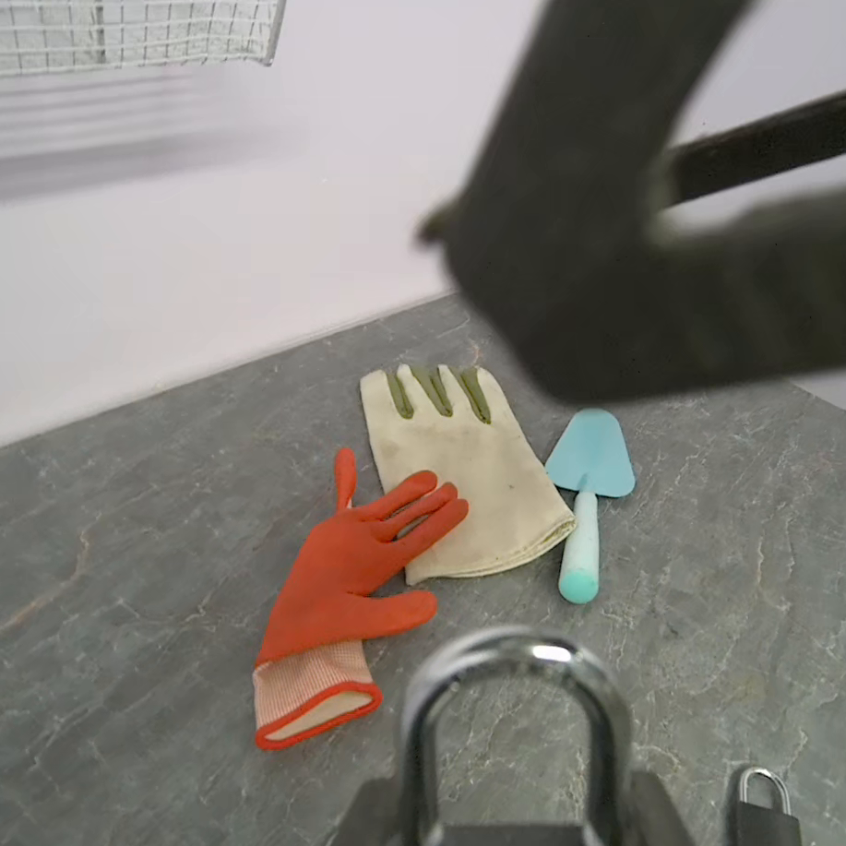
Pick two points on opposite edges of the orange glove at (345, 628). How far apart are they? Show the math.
Actual span ~ 18.0 cm
Edge pixels: (299, 740), (410, 476)
Span in pixels = sqrt((410 - 299)**2 + (740 - 476)**2) = 286 px
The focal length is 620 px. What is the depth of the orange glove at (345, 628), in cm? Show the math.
Distance = focal length * actual span / span in pixels = 620 * 18.0 / 286 = 39.0 cm
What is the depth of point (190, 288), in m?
0.587
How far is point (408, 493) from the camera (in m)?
0.447
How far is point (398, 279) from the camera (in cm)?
74.6
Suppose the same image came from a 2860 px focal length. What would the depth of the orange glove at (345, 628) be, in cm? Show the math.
Distance = focal length * actual span / span in pixels = 2860 * 18.0 / 286 = 180.0 cm
